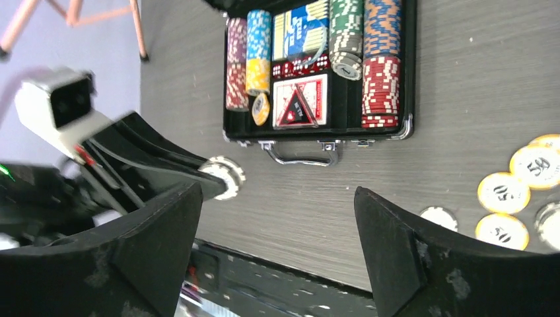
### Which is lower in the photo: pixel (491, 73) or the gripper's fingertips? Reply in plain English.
In the photo, the gripper's fingertips appear lower than pixel (491, 73).

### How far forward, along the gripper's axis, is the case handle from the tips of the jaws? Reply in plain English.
Roughly 6.2 inches ahead of the tips.

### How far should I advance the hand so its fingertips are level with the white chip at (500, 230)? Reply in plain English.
Approx. 1.5 inches.

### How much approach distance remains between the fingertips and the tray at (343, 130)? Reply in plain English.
Around 6.4 inches forward.

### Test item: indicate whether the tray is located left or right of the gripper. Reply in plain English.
right

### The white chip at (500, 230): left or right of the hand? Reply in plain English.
I'd say right.

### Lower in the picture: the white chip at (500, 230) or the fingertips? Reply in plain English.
The white chip at (500, 230) is lower in the picture.

